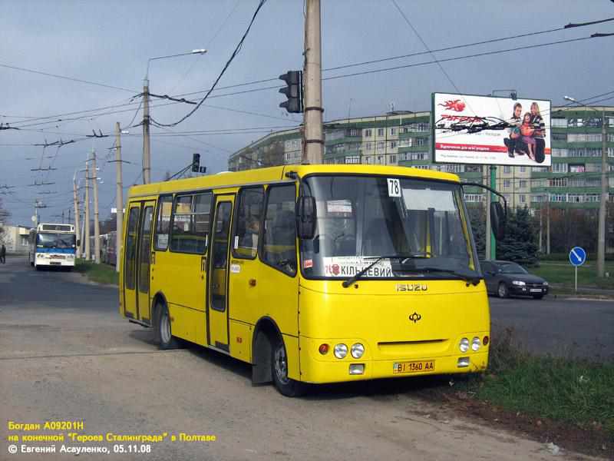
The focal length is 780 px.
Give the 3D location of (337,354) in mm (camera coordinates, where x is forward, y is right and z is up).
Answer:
(8336, 323, -1321)

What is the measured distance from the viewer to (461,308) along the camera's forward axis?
9.04 m

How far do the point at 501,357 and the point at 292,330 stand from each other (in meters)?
2.95

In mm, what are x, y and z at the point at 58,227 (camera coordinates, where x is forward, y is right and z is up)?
(52688, -16726, 233)

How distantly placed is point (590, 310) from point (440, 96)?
18502 millimetres

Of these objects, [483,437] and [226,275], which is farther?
[226,275]

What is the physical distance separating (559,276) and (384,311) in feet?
135

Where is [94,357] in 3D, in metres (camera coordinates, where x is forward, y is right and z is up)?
(11.72, -3.18, -1.90)

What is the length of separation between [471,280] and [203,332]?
4147mm

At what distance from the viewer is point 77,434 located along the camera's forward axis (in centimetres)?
726

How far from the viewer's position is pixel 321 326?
829 centimetres

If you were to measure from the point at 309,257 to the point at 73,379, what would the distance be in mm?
3674

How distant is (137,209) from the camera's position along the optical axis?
14766 mm

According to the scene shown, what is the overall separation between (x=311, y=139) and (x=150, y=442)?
25.0ft

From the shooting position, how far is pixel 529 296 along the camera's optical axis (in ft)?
105

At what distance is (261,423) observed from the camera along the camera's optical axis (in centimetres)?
782

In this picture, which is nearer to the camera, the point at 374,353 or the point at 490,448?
the point at 490,448

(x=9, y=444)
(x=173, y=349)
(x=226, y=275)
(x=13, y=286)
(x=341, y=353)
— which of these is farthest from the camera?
(x=13, y=286)

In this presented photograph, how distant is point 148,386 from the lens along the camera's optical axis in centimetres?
968

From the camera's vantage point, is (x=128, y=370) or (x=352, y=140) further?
(x=352, y=140)

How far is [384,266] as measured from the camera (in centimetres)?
866

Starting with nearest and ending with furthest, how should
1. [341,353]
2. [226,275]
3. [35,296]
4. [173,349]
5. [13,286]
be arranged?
1. [341,353]
2. [226,275]
3. [173,349]
4. [35,296]
5. [13,286]

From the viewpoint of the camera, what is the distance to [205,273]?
36.8 ft
